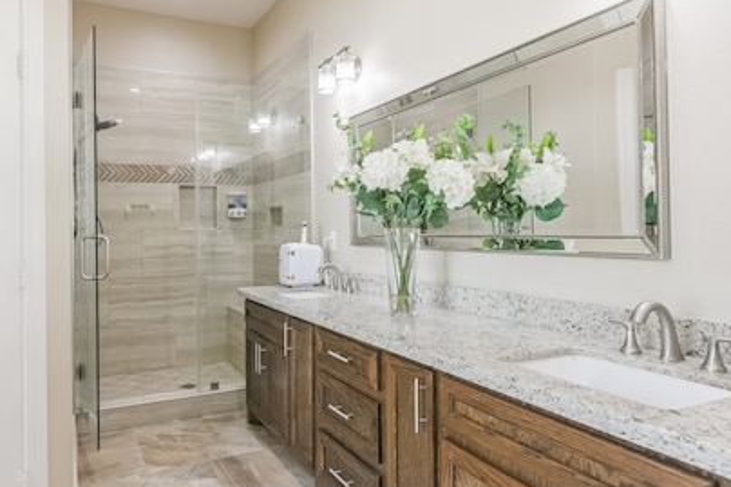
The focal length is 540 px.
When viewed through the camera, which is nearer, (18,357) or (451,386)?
(451,386)

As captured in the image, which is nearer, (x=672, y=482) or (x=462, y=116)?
(x=672, y=482)

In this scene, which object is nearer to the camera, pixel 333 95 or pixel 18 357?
pixel 18 357

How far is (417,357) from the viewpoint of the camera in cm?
162

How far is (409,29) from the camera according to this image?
257 centimetres

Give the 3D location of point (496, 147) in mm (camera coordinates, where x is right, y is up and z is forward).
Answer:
(492, 371, 2100)

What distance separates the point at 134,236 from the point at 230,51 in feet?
5.73

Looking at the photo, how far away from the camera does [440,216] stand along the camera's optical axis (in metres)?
2.01

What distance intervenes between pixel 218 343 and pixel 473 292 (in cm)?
267

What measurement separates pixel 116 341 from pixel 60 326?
2114 millimetres

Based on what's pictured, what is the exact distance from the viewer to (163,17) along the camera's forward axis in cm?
413

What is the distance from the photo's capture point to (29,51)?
1.91m

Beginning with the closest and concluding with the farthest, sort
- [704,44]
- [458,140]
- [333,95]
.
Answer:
[704,44] < [458,140] < [333,95]

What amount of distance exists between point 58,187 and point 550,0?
1981 millimetres

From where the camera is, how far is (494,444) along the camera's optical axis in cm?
138

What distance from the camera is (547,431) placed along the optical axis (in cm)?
124

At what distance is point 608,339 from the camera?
1.69 metres

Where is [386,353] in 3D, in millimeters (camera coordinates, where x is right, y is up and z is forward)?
(61, -362, 1809)

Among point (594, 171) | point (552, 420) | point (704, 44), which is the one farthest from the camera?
point (594, 171)

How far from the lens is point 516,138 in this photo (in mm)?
2007

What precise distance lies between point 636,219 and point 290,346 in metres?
1.60

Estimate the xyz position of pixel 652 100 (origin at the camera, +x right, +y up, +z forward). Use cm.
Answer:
(79, 40, 157)

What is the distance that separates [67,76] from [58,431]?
1.46 m
